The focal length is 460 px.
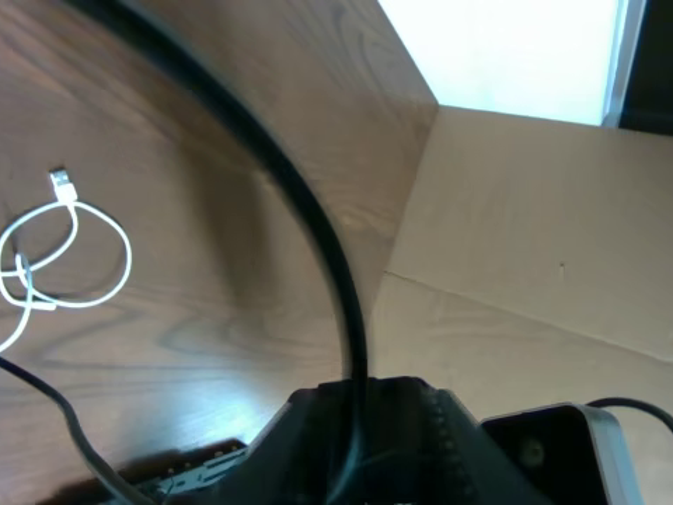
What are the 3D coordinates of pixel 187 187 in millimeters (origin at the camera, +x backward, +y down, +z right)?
(-516, -72, -163)

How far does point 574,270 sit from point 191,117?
73.1 centimetres

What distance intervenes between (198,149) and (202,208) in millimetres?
68

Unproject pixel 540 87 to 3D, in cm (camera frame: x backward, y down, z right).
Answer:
(-80.9, -30.5, 37.7)

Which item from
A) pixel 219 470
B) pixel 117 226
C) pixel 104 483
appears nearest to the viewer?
pixel 117 226

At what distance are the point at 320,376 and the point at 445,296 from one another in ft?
1.020

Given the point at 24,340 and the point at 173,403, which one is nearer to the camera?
the point at 24,340

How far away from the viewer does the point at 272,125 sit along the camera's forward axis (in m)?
0.601

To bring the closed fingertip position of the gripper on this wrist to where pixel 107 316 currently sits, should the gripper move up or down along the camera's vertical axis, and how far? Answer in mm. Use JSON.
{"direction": "down", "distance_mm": 31}

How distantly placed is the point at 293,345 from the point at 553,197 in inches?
23.06

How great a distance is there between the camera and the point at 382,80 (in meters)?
0.800

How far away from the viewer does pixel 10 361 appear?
413 mm

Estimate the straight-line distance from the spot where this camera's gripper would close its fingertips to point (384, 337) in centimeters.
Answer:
94.7

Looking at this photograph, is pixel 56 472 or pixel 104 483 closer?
pixel 56 472

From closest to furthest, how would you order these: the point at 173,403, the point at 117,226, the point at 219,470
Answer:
the point at 117,226, the point at 173,403, the point at 219,470

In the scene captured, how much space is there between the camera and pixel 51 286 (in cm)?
42.2

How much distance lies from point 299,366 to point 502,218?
0.509m

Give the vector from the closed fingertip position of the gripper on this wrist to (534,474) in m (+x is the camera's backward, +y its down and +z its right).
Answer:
(-0.041, 0.035, 0.054)

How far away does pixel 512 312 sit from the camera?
2.938ft

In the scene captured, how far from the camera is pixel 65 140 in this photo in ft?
1.304

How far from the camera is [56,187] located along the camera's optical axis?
40.3cm

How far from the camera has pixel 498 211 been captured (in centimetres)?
93.7

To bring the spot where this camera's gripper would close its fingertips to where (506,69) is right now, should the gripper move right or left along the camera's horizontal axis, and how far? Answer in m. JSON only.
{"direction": "right", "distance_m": 0.296}

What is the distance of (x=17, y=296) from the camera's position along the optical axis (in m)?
0.402

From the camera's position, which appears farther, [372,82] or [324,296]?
[324,296]

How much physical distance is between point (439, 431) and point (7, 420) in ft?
1.574

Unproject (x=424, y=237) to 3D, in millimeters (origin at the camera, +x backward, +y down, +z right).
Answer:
(-1010, -33, 198)
